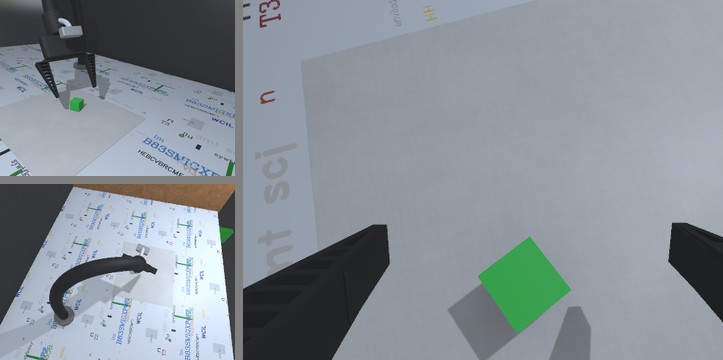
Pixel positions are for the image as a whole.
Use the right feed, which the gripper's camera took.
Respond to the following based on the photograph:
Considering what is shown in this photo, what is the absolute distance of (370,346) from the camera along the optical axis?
0.659ft

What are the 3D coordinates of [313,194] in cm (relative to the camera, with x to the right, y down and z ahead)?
(-9.9, 0.9, 23.3)

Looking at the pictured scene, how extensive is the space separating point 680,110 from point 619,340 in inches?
5.39

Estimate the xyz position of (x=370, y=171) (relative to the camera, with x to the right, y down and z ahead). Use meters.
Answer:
(-0.067, -0.005, 0.234)

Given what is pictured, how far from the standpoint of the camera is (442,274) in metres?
0.209

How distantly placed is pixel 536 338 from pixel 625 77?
0.163 meters

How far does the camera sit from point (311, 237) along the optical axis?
225mm

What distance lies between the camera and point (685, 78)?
0.756ft

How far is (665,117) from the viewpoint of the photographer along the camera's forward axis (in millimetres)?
223

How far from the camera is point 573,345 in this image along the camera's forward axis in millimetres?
189

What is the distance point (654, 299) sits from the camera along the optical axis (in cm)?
19.1

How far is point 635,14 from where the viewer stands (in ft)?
0.821
